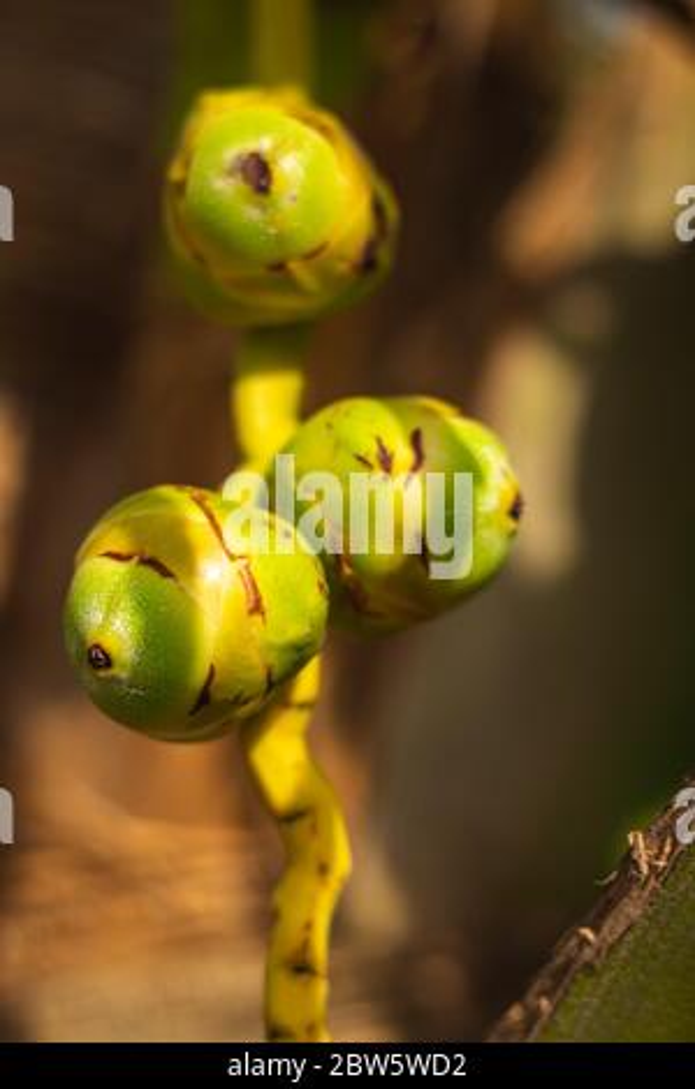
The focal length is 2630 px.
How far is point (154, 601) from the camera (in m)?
0.295
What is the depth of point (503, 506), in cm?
32.4
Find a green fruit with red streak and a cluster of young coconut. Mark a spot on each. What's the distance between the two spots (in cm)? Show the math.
Green fruit with red streak: at (191, 612), depth ≈ 29.5 cm
Cluster of young coconut: at (205, 561), depth ≈ 29.7 cm
Gap in the image plane ≈ 0.6 cm
Depth gap = 29.7 − 29.5 = 0.2 cm
Distance = √(gap in the image plane² + depth gap²) = √(0.6² + 0.2²) = 0.6 cm
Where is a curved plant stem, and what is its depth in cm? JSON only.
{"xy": [304, 863], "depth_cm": 32.6}
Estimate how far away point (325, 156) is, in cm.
33.5
